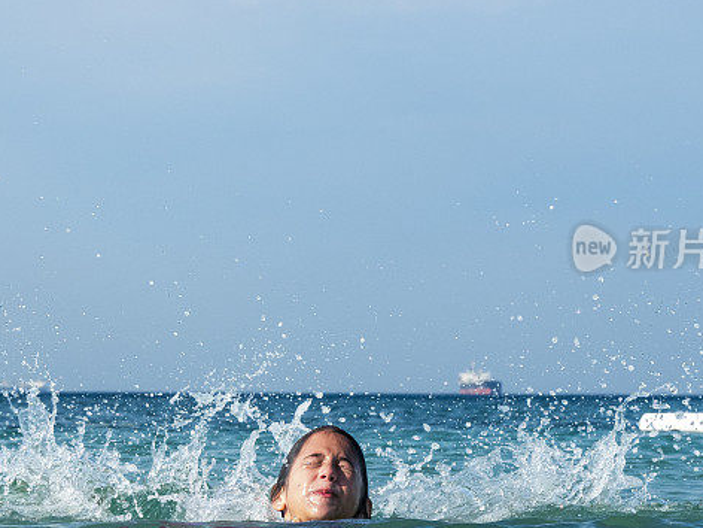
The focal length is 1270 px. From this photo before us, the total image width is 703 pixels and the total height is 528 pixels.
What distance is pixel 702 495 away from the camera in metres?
14.7

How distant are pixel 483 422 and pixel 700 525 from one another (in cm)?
4184

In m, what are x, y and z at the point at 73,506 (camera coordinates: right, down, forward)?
(-2.56, 2.23, 11.66)

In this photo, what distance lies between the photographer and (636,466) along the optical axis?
20431mm

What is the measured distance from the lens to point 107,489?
1289cm

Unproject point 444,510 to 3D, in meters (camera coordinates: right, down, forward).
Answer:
(0.84, 2.22, 11.53)

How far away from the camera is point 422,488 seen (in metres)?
13.2

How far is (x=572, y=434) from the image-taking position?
40243 millimetres

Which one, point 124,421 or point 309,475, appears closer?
point 309,475

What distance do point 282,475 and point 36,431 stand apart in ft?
17.6

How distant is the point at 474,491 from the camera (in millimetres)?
12799

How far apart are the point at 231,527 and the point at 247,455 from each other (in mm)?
8168

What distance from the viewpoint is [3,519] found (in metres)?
10.4

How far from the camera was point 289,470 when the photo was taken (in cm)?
924

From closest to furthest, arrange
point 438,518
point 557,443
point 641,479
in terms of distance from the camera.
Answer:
point 438,518, point 641,479, point 557,443

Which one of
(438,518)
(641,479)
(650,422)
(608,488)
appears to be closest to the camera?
(438,518)

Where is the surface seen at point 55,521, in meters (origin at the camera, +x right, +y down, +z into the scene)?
(-2.43, 2.11, 10.39)

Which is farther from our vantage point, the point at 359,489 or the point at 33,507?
the point at 33,507

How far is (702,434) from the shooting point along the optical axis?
131 ft

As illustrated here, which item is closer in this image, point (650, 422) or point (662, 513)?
point (662, 513)

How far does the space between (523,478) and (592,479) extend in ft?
2.26

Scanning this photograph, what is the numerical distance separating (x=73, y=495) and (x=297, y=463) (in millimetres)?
3977

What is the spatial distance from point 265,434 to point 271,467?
15.5 m
